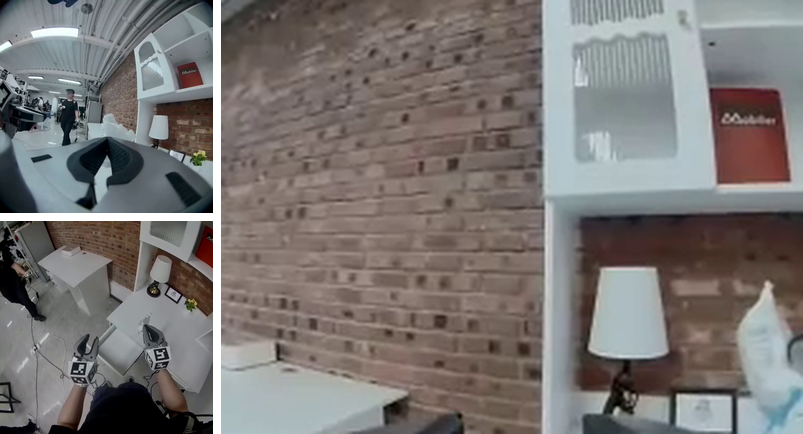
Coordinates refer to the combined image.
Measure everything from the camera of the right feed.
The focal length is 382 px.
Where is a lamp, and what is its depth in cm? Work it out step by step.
Pixel: (626, 319)
Endpoints: (591, 340), (665, 340)
Apparent size = 665 - 591 = 74 px
True size ≈ 14.3 cm
Depth = focal length × true size / apparent size = 382 × 14.3 / 74 = 73.8 cm
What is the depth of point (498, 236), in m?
1.071
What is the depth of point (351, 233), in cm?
125.2
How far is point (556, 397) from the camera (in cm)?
70.9
